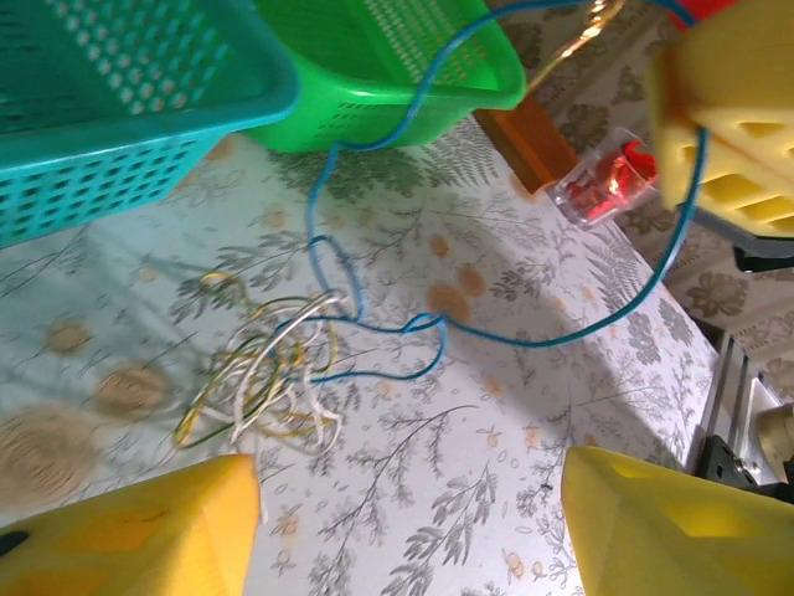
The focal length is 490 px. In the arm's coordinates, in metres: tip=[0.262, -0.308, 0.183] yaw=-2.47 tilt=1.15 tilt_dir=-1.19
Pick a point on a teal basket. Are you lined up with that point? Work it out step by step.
Teal basket: at (122, 90)
Spot straight below the gripper: (207, 567)
Offset right in the image ≈ -0.106 m
Offset up in the image ≈ 0.230 m
Image right, in the arm's axes = (cos(yaw), sin(yaw)) = (cos(-2.47), sin(-2.47)) = (-0.783, -0.622)
Image up, in the arm's axes = (-sin(yaw), cos(yaw)) = (0.622, -0.783)
Move = offset right * image right + offset up * image up = -0.106 * (-0.783, -0.622) + 0.230 * (0.622, -0.783) = (0.226, -0.114) m
New position = tip + move = (0.262, -0.308) + (0.226, -0.114) = (0.488, -0.422) m
Distance to move = sqrt(0.226^2 + (-0.114)^2) = 0.253 m
Lined up (within 0.02 m)? 0.253 >= 0.02, so no
